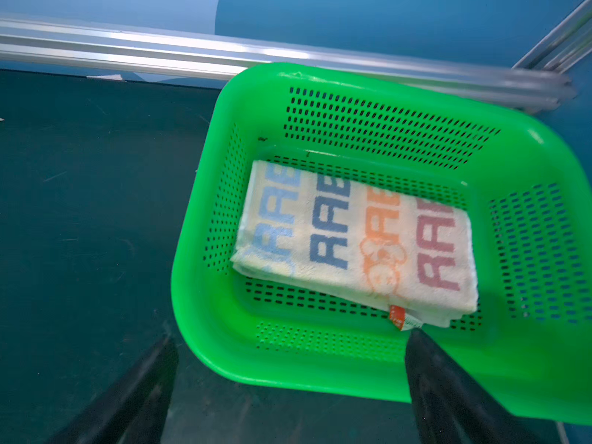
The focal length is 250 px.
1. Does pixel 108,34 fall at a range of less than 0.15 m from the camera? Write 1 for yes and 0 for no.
0
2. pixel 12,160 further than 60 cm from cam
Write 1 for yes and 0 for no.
0
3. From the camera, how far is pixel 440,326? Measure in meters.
0.286 m
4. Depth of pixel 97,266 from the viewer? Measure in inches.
9.9 in
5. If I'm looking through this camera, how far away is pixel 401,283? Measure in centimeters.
27.4 cm
